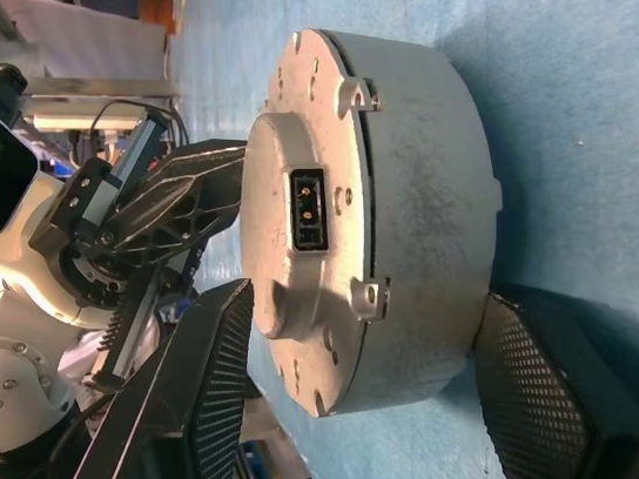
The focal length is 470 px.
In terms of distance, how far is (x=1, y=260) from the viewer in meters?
0.175

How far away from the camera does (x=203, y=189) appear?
13.5 centimetres

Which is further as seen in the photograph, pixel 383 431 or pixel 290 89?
pixel 383 431

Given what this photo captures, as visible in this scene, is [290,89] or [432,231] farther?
[290,89]

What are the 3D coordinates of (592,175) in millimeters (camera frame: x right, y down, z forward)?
(47, -11, 81)

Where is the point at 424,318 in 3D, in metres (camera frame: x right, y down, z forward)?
(0.019, 0.015, 0.086)

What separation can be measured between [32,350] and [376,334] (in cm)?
22.2

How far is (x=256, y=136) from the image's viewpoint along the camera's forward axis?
0.118 meters

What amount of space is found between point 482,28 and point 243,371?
0.294 ft

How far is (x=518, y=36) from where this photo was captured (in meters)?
0.094

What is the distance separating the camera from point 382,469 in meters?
0.167

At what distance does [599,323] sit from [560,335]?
0.046 feet

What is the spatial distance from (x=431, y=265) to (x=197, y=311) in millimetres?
43

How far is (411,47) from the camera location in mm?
103

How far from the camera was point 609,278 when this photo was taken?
0.080 m

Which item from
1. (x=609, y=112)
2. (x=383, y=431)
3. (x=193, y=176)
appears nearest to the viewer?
(x=609, y=112)

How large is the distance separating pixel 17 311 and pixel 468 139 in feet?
0.767

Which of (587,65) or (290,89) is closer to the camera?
(587,65)

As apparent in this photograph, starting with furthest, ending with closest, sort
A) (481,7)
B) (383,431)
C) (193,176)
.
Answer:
(383,431) > (193,176) > (481,7)

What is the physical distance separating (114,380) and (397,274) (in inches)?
4.74

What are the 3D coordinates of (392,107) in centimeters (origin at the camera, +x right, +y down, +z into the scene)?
(1.3, -2.4, 8.6)

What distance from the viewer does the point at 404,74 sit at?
0.092m

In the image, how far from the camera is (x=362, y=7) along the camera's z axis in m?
0.158
